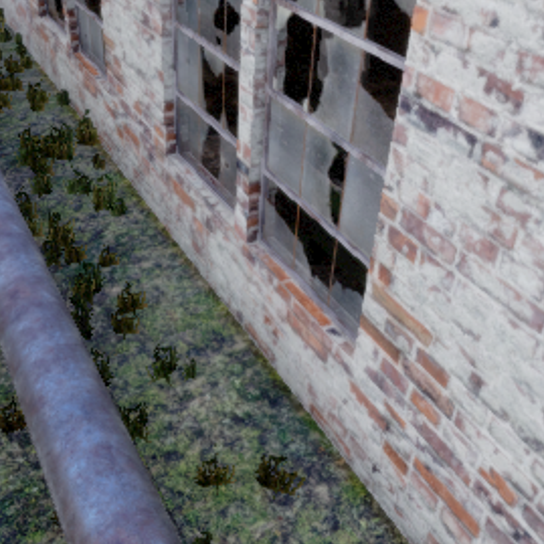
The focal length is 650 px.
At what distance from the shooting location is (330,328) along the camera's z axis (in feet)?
17.9

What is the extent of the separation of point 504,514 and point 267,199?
3.29 meters

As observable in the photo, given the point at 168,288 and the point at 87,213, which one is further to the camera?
the point at 87,213

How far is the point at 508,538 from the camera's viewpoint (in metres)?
4.16

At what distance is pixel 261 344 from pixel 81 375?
2329 mm

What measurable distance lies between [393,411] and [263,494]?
139 cm

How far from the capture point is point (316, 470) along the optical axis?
18.7 feet

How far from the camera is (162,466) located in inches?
223

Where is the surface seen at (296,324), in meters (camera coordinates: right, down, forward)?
(0.22, 0.44, 5.86)

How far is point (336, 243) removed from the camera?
6.98 m

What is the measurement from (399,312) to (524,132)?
1692 mm

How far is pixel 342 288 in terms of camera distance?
7450 mm

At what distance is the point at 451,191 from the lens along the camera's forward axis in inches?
144

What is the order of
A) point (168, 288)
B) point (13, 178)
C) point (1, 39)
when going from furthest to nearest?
1. point (1, 39)
2. point (13, 178)
3. point (168, 288)

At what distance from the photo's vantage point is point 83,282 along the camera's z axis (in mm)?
7125

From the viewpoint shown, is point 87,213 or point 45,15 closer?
point 87,213

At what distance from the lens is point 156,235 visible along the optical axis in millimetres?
8211

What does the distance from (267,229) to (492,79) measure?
11.2 feet

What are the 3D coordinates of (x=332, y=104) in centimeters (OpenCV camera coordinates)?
(92, -256, 954)

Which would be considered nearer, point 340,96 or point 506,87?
point 506,87

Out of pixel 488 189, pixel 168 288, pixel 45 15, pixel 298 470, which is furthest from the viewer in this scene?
pixel 45 15

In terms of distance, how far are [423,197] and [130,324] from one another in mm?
3867

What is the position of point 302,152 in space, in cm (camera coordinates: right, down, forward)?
(47, -190, 996)
